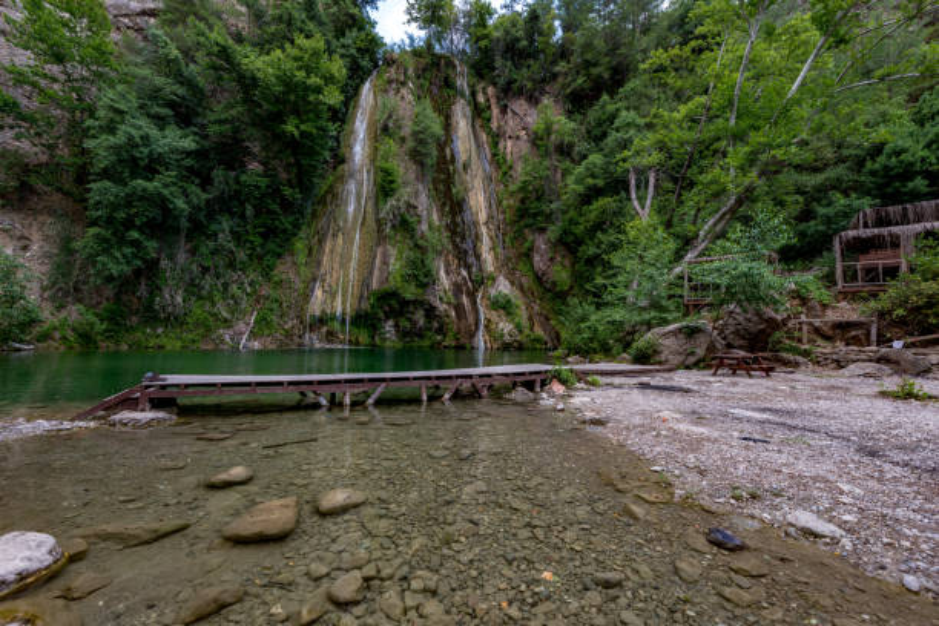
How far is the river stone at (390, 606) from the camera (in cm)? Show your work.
Edge pixels: (394, 588), (394, 620)
Actual span ~ 20.0 cm
Span in pixels = 620 - 588 = 32 px
Focal length ~ 320 px
Distance = focal length * actual span / span in pixels = 320 * 20.0 / 32 = 200.0 cm
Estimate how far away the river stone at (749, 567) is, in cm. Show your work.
Edge pixels: (729, 562), (769, 568)
Actual span ~ 26.5 cm
Span in pixels = sqrt((769 - 729)**2 + (568 - 562)**2) = 40 px
Distance = focal length * actual span / span in pixels = 320 * 26.5 / 40 = 212.0 cm
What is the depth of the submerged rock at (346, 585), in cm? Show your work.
Edge pixels: (328, 588), (364, 588)
Actual span ~ 24.2 cm
Span in pixels = 364 - 328 = 36 px
Distance = focal length * actual span / span in pixels = 320 * 24.2 / 36 = 215.1 cm
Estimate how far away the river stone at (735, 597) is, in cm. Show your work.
Edge pixels: (717, 590), (758, 602)
Actual span ~ 24.8 cm
Span in pixels = sqrt((758 - 717)**2 + (602 - 590)**2) = 43 px
Distance = focal length * actual span / span in pixels = 320 * 24.8 / 43 = 184.6 cm
